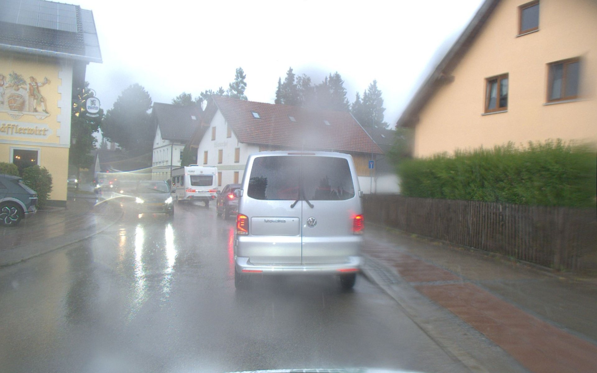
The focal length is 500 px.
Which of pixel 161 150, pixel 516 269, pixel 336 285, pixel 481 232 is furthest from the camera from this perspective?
pixel 161 150

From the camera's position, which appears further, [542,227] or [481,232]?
[481,232]

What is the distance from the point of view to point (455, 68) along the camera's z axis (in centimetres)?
1892

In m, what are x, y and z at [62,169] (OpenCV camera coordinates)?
(-11.35, -0.63, 23.61)

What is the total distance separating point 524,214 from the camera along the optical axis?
9.44 metres

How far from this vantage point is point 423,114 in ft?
67.2

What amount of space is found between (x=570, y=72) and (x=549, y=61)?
197cm

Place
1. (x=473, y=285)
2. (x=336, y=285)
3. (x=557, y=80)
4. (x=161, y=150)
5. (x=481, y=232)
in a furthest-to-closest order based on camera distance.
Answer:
(x=161, y=150), (x=557, y=80), (x=481, y=232), (x=473, y=285), (x=336, y=285)

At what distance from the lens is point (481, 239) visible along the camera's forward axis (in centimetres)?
1090

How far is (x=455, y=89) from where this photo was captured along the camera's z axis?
18.9 meters

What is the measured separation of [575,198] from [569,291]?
64.2 inches

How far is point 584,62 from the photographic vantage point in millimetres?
14268

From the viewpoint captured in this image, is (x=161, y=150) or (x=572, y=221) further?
(x=161, y=150)

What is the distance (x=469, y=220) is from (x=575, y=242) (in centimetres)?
345

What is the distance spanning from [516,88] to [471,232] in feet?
23.2

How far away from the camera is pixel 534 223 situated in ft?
30.0

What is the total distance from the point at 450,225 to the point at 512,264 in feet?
10.0

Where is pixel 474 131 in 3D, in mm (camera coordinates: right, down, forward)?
(6108, -1758, 17959)

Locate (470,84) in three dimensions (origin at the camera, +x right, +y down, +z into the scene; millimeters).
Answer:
(6063, -3424, 18220)

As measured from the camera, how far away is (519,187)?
969 cm

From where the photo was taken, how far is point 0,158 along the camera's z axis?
2246cm

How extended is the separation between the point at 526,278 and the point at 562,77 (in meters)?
9.34
